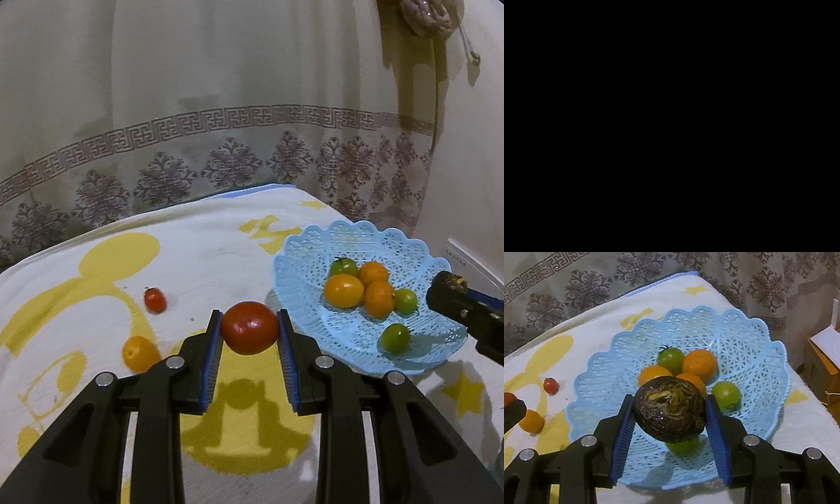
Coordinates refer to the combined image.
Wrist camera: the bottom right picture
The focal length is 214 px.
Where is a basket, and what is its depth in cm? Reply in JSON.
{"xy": [757, 342], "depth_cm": 20.5}
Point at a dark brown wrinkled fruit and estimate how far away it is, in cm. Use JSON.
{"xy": [669, 410], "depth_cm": 10.4}
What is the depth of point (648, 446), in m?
0.192
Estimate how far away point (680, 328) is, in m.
0.275
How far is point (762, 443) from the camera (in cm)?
7.3
